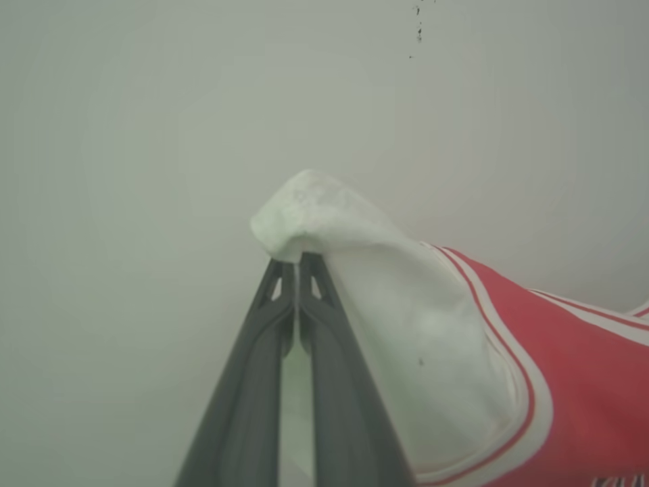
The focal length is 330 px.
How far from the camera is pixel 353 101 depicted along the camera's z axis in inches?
14.18

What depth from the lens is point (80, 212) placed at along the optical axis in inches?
11.13

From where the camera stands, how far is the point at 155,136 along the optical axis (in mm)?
303

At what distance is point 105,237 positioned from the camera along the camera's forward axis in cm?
29.7

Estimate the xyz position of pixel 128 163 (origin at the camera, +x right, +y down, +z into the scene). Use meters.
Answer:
(-0.182, -0.075, 0.292)

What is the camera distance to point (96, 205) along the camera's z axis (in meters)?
0.286

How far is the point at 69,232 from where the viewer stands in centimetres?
28.7

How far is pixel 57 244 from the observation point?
289mm

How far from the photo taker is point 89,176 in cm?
28.0

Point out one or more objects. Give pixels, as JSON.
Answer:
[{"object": "garment", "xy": [585, 399]}]
